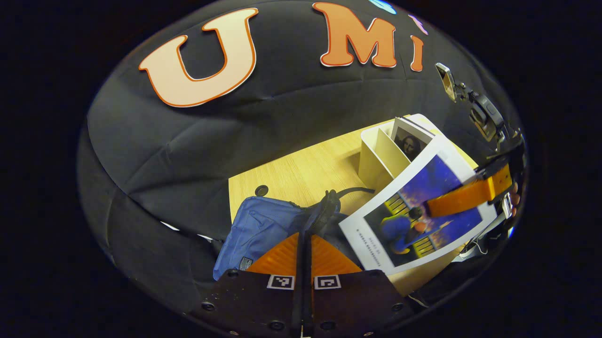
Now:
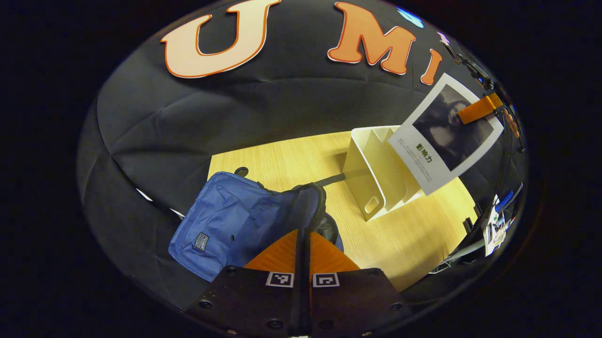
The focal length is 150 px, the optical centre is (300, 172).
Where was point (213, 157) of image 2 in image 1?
[230, 179]
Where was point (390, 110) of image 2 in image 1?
[390, 102]
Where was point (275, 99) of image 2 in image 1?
[280, 115]
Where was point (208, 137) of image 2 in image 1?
[221, 162]
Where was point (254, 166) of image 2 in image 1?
[273, 182]
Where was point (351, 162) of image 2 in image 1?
[366, 165]
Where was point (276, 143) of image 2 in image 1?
[289, 155]
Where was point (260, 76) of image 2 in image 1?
[261, 94]
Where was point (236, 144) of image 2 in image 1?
[250, 163]
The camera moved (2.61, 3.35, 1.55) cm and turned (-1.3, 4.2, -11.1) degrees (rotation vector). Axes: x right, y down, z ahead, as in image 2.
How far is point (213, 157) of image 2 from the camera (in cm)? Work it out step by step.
In image 1: (230, 179)
Lens distortion: too large to triangulate
Estimated depth ≈ 61.5 cm
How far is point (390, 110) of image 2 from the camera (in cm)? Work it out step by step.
In image 1: (390, 102)
Lens distortion: too large to triangulate
Estimated depth ≈ 58.7 cm
